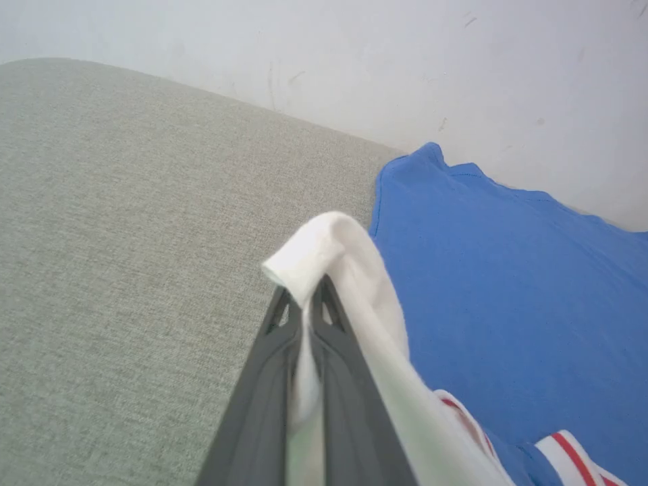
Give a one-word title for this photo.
Laundry
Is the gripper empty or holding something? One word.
Holding
From the camera, how far is the spot at x=78, y=310?
Around 15.8 cm
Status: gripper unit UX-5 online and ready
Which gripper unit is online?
UX-5
Camera-to-spot at x=84, y=336 range?
Around 15.1 cm
I need to know if the spot at x=61, y=233 is closer than 10 cm to the camera.
Nope
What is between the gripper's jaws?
White cloth
Depth of the white wall at x=495, y=67 from the viewer?
Around 44.2 cm
